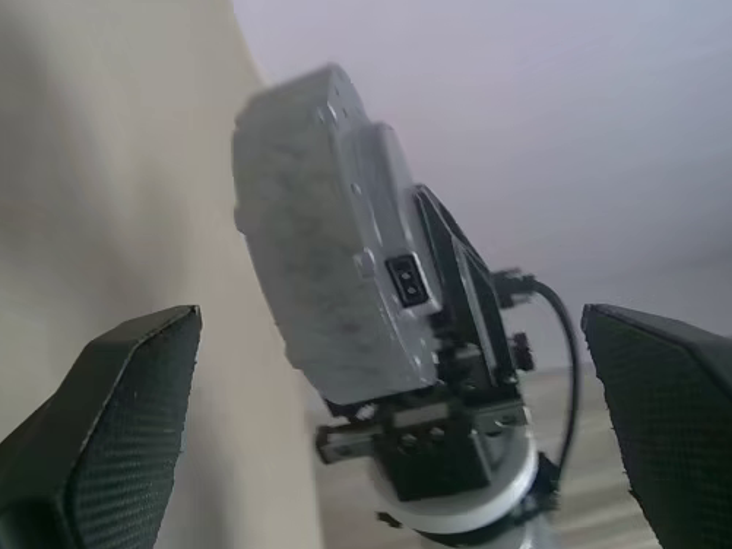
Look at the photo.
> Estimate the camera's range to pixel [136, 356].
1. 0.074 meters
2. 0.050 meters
1
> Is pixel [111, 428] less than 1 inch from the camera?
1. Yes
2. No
2
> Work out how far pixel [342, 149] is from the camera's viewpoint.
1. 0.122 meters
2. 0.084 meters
1
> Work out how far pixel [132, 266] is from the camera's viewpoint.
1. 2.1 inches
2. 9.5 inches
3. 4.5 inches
2
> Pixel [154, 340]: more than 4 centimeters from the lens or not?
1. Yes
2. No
1
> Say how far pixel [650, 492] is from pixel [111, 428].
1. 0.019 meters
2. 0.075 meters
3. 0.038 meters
2
